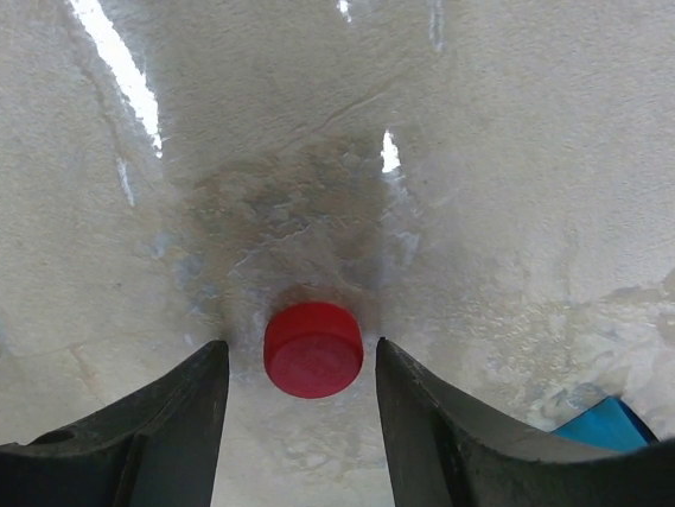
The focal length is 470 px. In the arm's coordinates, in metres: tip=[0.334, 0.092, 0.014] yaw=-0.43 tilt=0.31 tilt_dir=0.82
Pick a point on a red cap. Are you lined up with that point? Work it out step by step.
Red cap: pixel (312, 341)
Going straight down, the gripper lands at: (300, 348)
Gap right in the image: about 0.002 m
Gap up in the image: about 0.010 m
Image right, in the arm's axes = (cos(yaw), sin(yaw)) = (cos(-0.43), sin(-0.43)) = (0.909, -0.417)
Image up, in the arm's axes = (-sin(yaw), cos(yaw)) = (0.417, 0.909)
Move = gap right * image right + gap up * image up = 0.002 * (0.909, -0.417) + 0.010 * (0.417, 0.909) = (0.006, 0.008) m
Target = tip + move = (0.334, 0.092) + (0.006, 0.008) = (0.340, 0.100) m
Length of the move = sqrt(0.006^2 + 0.008^2) = 0.010 m
Lined up (within 0.02 m)? 0.010 < 0.02, so yes
